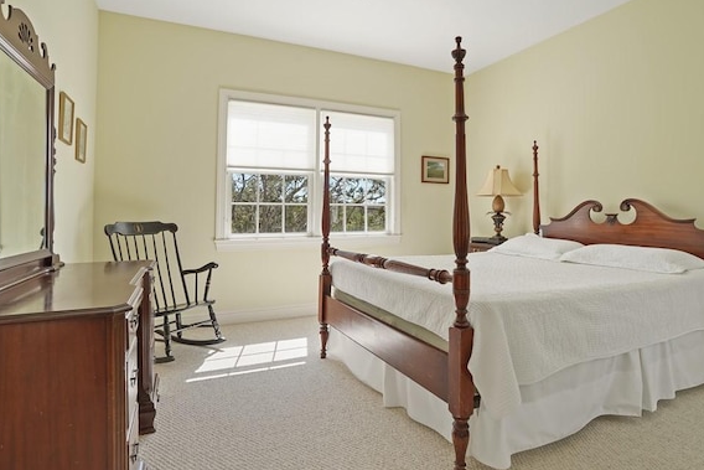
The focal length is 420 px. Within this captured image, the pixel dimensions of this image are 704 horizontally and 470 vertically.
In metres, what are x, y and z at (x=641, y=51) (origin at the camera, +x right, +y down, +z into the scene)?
(2.27, -1.44, 3.31)

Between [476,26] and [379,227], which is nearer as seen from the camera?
[476,26]

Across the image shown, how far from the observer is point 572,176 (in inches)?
150

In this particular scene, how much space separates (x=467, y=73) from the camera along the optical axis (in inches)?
195

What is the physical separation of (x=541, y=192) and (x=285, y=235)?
2548 millimetres

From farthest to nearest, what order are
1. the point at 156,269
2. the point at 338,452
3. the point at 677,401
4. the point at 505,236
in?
1. the point at 505,236
2. the point at 156,269
3. the point at 677,401
4. the point at 338,452

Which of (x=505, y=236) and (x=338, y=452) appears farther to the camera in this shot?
(x=505, y=236)

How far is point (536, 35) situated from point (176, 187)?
142 inches

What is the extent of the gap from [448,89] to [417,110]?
53 cm

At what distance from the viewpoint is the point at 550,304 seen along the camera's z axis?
5.95 feet

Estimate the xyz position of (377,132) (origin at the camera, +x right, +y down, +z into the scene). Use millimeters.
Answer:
(276, -1123, 4600)

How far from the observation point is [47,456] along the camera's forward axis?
0.99 m

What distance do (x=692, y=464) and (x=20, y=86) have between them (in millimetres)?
3009

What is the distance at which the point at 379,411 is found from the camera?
2204 millimetres

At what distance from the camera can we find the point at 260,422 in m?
2.08

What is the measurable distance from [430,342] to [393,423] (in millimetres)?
508

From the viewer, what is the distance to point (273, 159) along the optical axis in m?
4.09

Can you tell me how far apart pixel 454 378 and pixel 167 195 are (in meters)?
3.04

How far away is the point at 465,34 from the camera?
3918mm

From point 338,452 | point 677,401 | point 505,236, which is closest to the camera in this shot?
point 338,452

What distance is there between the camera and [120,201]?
11.7 ft

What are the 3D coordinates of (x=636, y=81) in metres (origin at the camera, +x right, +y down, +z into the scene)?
(2.25, -1.21, 3.33)

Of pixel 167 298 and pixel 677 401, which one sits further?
pixel 167 298
